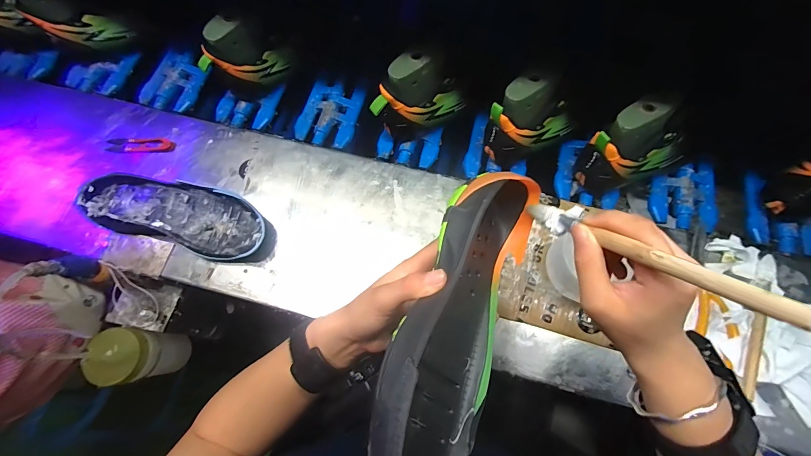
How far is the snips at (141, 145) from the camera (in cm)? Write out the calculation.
Edges: (109, 145), (176, 145)
True size ≈ 9.8 cm
Size in the image = 176 - 109 = 67 px
Focal length ≈ 350 px
Distance from the camera = focal length · true size / size in the image = 350 · 9.8 / 67 = 51.2 cm
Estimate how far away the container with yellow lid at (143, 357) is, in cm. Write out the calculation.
Edges: (80, 362), (191, 344)
True size ≈ 16.8 cm
Size in the image = √((191 - 80)² + (362 - 344)²) = 112 px
Distance from the camera = focal length · true size / size in the image = 350 · 16.8 / 112 = 52.5 cm
